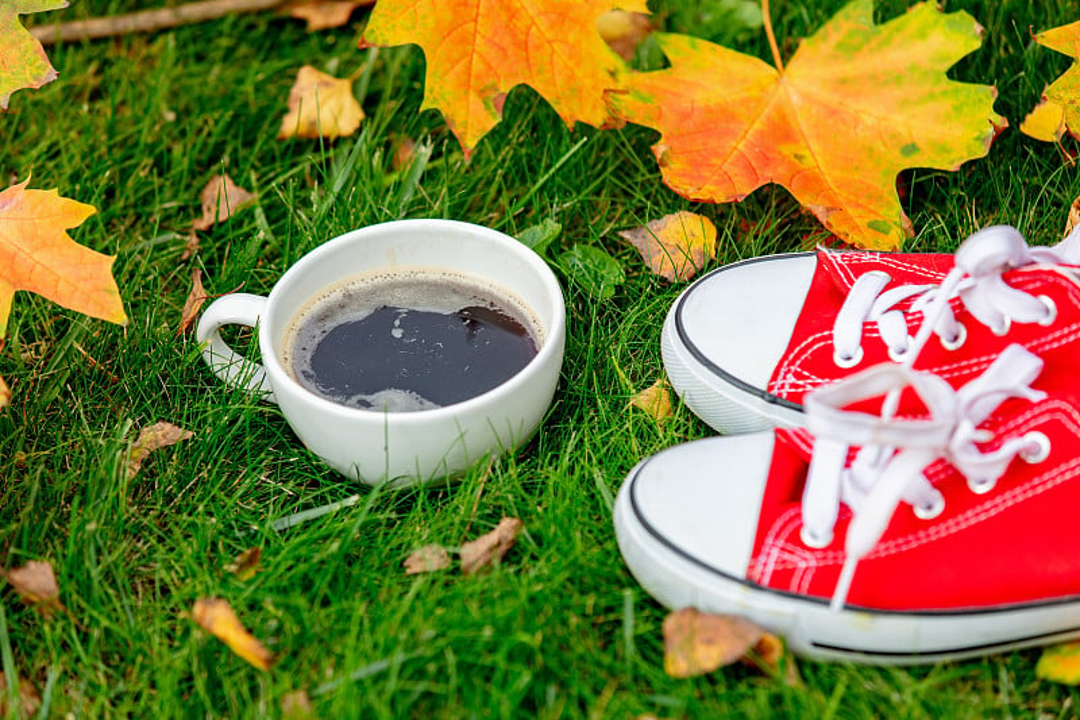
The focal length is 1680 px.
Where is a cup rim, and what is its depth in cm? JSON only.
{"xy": [440, 411], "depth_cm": 53.8}
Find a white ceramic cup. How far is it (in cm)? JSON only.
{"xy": [380, 428], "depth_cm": 54.0}
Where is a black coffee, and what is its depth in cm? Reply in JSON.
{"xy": [409, 342], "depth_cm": 58.6}
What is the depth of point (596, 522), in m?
0.564
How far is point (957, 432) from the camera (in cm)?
50.8
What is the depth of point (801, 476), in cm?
53.4
